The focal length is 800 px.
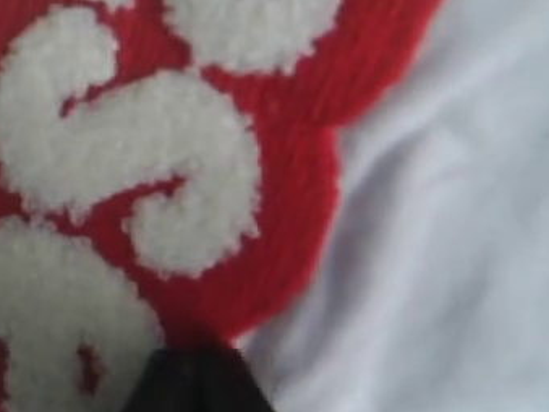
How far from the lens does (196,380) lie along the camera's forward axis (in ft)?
0.343

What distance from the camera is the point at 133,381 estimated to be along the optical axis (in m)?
0.120

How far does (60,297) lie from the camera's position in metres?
0.115

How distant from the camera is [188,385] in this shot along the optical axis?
0.103m

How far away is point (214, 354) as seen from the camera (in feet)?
0.375
